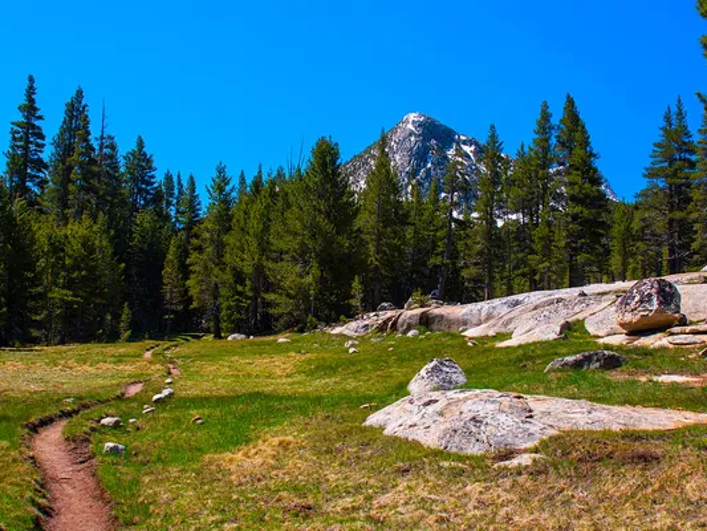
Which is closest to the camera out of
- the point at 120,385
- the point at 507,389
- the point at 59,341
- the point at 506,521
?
the point at 506,521

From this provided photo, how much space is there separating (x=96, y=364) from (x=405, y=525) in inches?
1252

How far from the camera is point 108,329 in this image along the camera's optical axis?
233ft

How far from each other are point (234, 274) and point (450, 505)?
60426 mm

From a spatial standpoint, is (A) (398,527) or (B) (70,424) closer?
(A) (398,527)

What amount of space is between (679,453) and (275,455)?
9734mm

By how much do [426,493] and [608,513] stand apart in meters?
3.25

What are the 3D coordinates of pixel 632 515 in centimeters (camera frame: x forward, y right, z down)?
(822, 430, 386)

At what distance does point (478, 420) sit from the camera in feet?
42.4

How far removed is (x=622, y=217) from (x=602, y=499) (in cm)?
7320

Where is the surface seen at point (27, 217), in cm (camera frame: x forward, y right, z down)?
(6326, -3953, -586)

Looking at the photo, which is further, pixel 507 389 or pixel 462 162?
pixel 462 162

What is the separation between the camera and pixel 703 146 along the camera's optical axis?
6026 cm

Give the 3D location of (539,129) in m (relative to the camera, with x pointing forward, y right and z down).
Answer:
(66.71, 23.32, -17.09)

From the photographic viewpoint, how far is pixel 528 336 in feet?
91.8

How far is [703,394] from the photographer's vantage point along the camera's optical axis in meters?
14.8

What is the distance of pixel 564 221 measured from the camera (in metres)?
59.7

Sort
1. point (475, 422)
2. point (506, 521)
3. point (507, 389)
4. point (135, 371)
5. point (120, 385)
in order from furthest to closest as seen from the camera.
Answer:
point (135, 371) → point (120, 385) → point (507, 389) → point (475, 422) → point (506, 521)

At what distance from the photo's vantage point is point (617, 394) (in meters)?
15.9

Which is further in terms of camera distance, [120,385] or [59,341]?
[59,341]

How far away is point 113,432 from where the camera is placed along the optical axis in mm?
18580

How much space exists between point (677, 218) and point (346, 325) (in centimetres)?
4037

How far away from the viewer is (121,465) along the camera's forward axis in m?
15.0
